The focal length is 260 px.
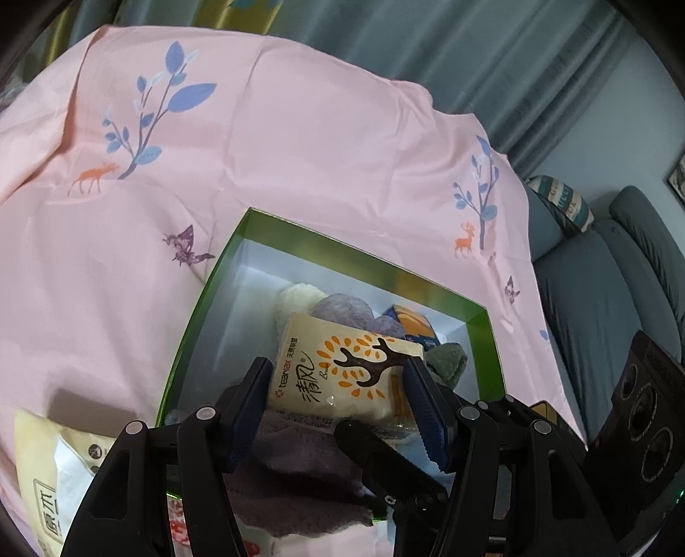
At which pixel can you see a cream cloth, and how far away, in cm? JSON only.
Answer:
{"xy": [295, 300], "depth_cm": 22.1}

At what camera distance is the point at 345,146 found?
334mm

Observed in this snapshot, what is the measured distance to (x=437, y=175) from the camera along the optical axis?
405 mm

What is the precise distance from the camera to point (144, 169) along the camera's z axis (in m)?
0.237

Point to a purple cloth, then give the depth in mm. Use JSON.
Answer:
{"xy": [300, 480], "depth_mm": 103}

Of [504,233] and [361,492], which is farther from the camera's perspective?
[504,233]

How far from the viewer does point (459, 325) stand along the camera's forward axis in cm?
29.1

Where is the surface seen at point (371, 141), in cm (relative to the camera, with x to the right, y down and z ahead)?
(4.7, -22.4, 34.4)

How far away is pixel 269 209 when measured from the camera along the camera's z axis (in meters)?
0.303

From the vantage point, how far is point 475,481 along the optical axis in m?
0.045

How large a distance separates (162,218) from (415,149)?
37.8 centimetres

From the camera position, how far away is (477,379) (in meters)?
0.241

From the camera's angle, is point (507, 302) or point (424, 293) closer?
point (424, 293)

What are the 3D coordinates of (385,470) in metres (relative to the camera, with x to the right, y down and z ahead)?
(0.017, 0.066, 0.082)

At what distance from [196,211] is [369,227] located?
0.232 meters

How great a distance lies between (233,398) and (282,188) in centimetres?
30.4

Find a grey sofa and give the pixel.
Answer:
[608,300]

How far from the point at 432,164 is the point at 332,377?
1.383 feet

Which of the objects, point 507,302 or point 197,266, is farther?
point 507,302

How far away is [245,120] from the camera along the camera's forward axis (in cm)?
26.8
